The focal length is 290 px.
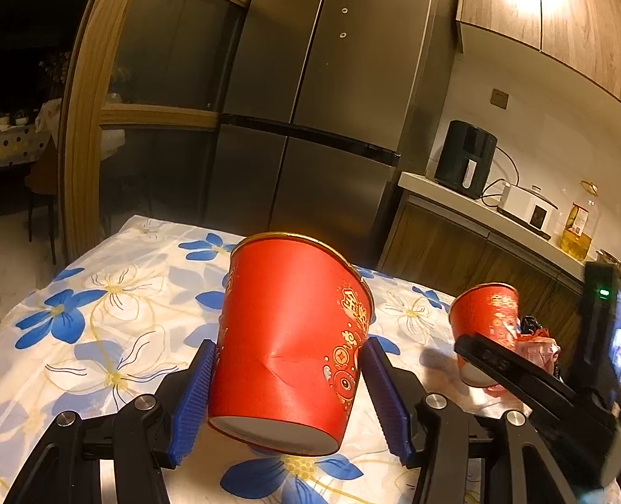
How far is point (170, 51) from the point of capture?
819 millimetres

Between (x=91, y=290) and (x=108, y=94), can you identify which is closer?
(x=91, y=290)

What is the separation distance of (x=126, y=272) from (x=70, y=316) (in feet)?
0.309

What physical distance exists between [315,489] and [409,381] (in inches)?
4.44

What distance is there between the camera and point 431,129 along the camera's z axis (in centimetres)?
111.5

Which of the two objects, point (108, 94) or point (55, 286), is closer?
point (55, 286)

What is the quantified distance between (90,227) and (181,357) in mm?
883

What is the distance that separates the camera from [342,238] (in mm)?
909

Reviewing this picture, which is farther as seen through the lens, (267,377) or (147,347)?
(147,347)

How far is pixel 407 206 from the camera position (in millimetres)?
913

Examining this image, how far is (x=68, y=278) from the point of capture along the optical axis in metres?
0.247

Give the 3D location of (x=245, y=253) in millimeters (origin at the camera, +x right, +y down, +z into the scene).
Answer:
(-29, 1, 127)

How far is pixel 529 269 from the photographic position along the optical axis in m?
0.741

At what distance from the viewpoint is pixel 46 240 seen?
1165 millimetres

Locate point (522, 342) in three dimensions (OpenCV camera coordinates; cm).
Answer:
(23.5, 9.2, 24.4)

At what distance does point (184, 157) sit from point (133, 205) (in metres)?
0.294

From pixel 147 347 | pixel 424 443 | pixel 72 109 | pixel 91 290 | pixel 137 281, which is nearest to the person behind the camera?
pixel 424 443

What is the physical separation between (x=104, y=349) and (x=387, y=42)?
0.941 m

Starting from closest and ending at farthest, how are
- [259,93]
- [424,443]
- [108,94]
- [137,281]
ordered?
[424,443]
[137,281]
[108,94]
[259,93]

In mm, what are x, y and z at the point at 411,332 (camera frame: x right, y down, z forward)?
(122, 94, 324)

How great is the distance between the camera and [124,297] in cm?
23.5

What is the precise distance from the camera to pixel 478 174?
101.7 cm

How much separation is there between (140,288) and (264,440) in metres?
0.227
